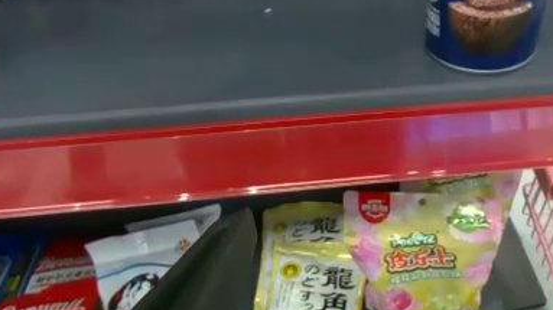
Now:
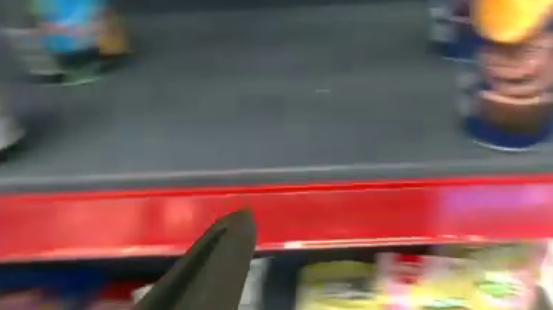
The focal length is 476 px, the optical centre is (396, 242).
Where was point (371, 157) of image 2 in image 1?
[330, 86]
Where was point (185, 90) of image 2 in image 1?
[104, 14]
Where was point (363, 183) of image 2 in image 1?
[322, 117]
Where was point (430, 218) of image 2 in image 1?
[400, 152]
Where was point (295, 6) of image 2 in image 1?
out of view
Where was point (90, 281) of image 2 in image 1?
[31, 239]
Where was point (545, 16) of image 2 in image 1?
out of view
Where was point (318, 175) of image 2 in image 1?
[270, 109]
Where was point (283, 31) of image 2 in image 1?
out of view
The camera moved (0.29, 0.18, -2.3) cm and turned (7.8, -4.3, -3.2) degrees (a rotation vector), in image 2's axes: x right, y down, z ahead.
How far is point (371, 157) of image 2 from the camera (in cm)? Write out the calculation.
Same point in image 1: (330, 86)
Lens distortion: small
With the camera's turn undone = (330, 86) rotated by (-7.8, 4.3, 3.2) degrees = (374, 154)
Parallax in x = 374 - 371 = 3 px, too small to triangulate
Depth by eye: about 28.3 cm
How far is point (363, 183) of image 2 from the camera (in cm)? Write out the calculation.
Same point in image 1: (322, 117)
Lens distortion: small
With the camera's turn undone = (322, 117) rotated by (-7.8, 4.3, 3.2) degrees = (365, 182)
Parallax in x = 365 - 363 = 2 px, too small to triangulate
Depth by eye: about 27.9 cm
